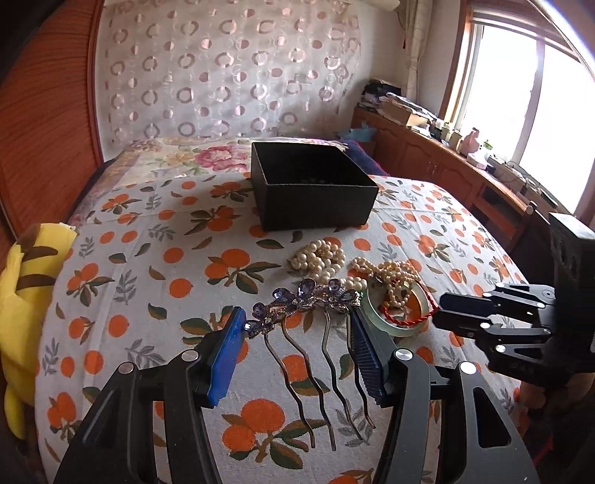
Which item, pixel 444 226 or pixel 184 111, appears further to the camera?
pixel 184 111

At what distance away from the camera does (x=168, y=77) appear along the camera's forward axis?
4.081 ft

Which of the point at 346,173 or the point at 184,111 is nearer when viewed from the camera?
the point at 346,173

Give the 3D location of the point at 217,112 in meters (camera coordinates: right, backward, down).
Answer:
(-0.694, -1.640, -1.222)

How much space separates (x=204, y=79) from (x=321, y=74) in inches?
40.37

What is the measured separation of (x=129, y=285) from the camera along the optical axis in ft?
0.544

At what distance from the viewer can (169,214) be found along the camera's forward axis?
24.0cm

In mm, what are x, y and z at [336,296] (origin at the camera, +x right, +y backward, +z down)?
(21, -122, 24)

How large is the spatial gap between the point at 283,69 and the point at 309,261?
2071 millimetres

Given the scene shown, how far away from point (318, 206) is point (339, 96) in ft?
7.151

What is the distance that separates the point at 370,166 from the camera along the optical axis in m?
1.177

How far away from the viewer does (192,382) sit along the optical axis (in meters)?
0.063

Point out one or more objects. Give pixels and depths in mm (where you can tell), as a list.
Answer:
- cluttered wooden cabinet (446, 167): 1190 mm
- big-bead pearl strand (319, 256)
- open black box (316, 208): 235 mm
- purple-flowered metal hair comb (301, 298): 124 mm
- yellow plush toy (22, 290)

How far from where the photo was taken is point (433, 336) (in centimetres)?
17.5

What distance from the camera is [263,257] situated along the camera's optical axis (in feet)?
0.708

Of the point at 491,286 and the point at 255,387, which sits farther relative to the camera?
the point at 491,286

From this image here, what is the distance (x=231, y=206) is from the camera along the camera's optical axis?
267mm

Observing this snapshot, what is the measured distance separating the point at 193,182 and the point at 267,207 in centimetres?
15.5
